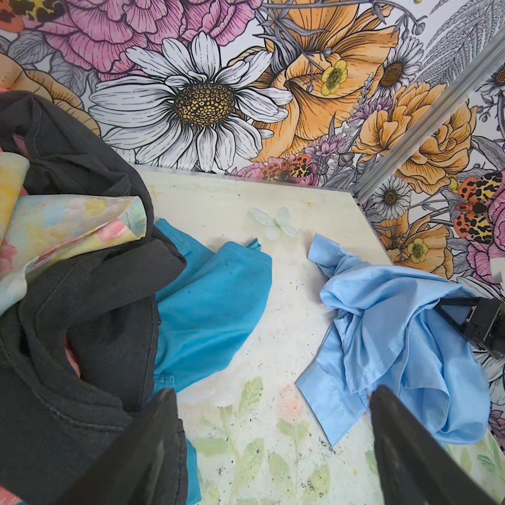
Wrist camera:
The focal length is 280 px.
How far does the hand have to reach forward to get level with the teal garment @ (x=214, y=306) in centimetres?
26.4 cm in the pointing direction.
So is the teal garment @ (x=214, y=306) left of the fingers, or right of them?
Hmm, left.
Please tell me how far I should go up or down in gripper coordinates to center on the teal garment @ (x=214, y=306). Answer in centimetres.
The up/down offset of the teal garment @ (x=214, y=306) from the tool axis, in the tool frame, is 16.9 cm down.
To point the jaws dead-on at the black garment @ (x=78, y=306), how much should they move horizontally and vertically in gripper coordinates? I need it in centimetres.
Move 15.6 cm to the left and 5.7 cm down.
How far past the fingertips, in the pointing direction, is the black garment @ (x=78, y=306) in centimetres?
12.3 cm ahead.
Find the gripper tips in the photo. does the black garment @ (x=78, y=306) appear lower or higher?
The black garment @ (x=78, y=306) is higher in the photo.
